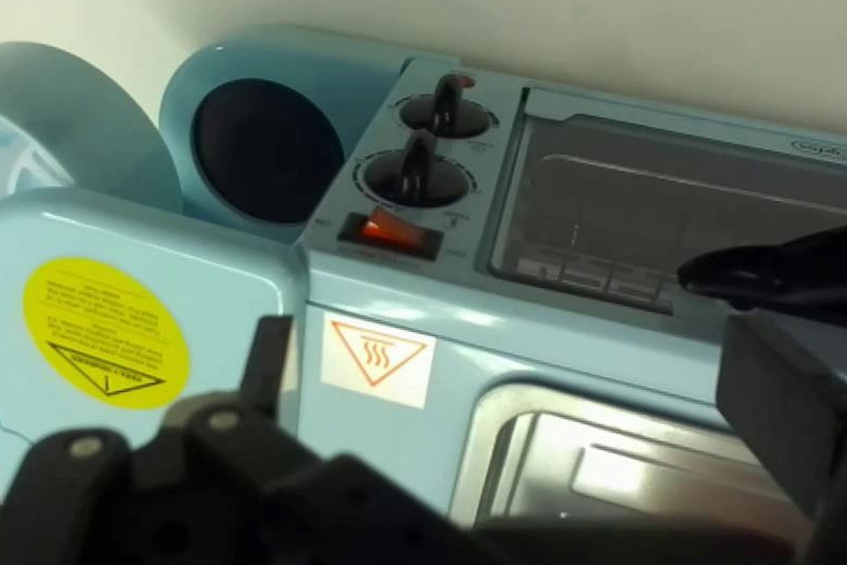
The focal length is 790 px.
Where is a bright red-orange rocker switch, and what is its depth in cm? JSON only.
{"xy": [396, 230], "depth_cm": 24.3}
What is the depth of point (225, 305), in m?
0.24
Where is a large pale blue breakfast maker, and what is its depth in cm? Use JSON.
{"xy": [391, 281], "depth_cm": 23.1}
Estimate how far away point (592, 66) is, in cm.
37.8
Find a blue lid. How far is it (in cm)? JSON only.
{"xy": [219, 281], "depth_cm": 23.6}
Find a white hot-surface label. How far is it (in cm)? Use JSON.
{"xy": [376, 360], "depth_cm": 24.7}
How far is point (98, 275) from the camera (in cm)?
25.0
